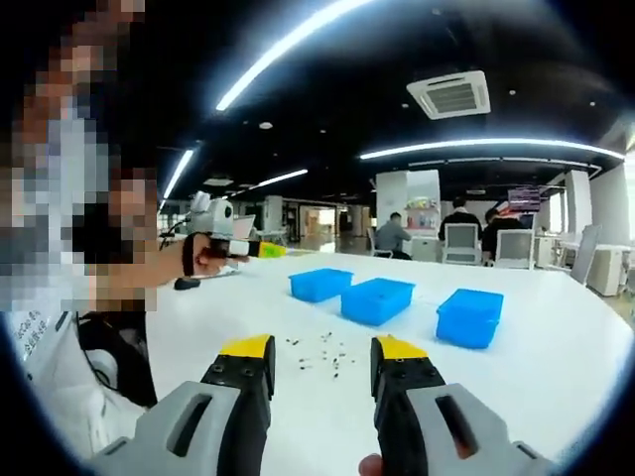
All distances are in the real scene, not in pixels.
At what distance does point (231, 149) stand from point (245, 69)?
2.516 metres

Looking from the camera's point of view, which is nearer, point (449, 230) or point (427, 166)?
point (449, 230)

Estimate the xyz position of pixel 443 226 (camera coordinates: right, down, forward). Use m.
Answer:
(1.584, -0.168, 2.424)

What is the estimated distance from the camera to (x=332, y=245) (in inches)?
185.40

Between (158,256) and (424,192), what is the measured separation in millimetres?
4350

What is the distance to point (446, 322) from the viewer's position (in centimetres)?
30.1

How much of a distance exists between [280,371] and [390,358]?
9.19 inches

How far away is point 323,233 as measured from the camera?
479.3 cm

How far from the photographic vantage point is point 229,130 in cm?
309.0

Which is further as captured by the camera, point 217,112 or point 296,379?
point 217,112

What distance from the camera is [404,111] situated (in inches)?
97.90

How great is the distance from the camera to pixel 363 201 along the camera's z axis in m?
4.826

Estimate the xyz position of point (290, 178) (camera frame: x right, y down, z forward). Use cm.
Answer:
(-78.7, -149.2, 498.8)

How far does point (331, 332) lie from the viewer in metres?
0.372

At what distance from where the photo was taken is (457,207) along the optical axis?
7.626 ft

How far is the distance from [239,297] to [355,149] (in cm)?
413.3

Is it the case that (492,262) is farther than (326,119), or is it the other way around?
(326,119)
